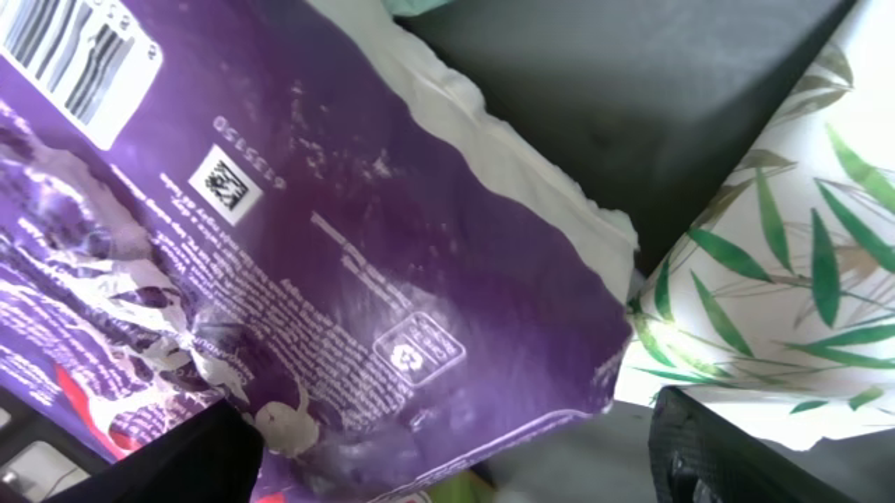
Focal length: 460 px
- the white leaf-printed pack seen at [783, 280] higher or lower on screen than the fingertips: Higher
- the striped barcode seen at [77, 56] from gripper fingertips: 86 mm
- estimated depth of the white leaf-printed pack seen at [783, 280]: 75 mm
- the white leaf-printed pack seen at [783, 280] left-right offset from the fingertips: Right by 57 mm
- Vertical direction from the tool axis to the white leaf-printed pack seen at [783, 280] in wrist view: Up
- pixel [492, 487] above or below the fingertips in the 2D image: Below
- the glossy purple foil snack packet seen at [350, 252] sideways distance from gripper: Left by 14 mm
